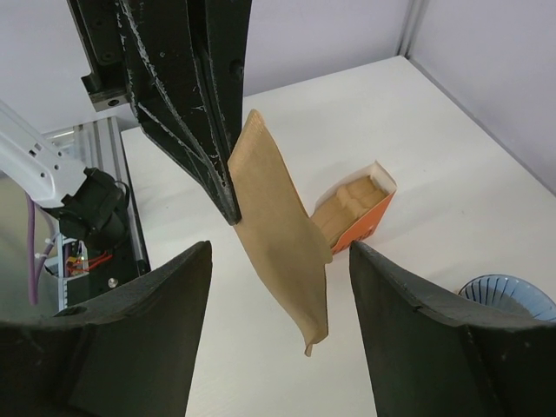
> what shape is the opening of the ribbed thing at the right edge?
It looks round, though part of it is hidden by the gripper finger.
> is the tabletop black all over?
No, the tabletop is white.
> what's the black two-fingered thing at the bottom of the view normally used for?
gripping and picking up objects
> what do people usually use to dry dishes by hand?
a tea towel
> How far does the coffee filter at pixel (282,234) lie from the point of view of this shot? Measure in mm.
146 millimeters.
